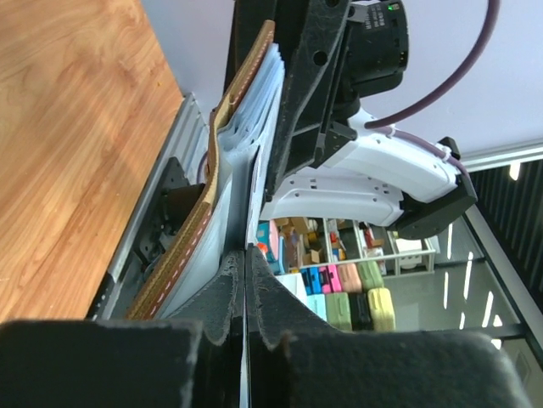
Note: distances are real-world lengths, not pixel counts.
- For the log: distance between the spot at pixel (58, 270) and the spot at pixel (97, 214)? Reply in plain English.
- As the crow flies, the spot at pixel (58, 270) to the spot at pixel (97, 214) is 82 millimeters.
- Along the viewing direction, how far away is the spot at pixel (97, 214)? Reply in plain English.
- The camera's distance to the spot at pixel (97, 214) comes out to 374 millimeters.
- When you look at this photo, can you tell me which of the two, the spot at pixel (513, 341) or the spot at pixel (293, 84), is positioned farther away from the camera that took it? Reply in plain English.
- Checking the spot at pixel (513, 341) against the spot at pixel (293, 84), the farther from the camera turns out to be the spot at pixel (513, 341).
- Depth-wise, the spot at pixel (165, 91) or the spot at pixel (58, 270): which comes first? Reply in plain English.
- Of the spot at pixel (165, 91) and the spot at pixel (58, 270), the lower depth value goes to the spot at pixel (58, 270).
- How far into the scene is the spot at pixel (497, 251), counting from the camera? Reply in plain English.
- By my estimate, the spot at pixel (497, 251) is 4304 millimeters from the camera.
- Depth reading at the spot at pixel (386, 256)? Reply in plain English.
- In camera coordinates, the spot at pixel (386, 256) has a depth of 4516 millimeters.
- how far apart the spot at pixel (497, 251) and the spot at pixel (293, 84)
Reply in plain English.
- The spot at pixel (497, 251) and the spot at pixel (293, 84) sit about 4881 millimeters from each other.
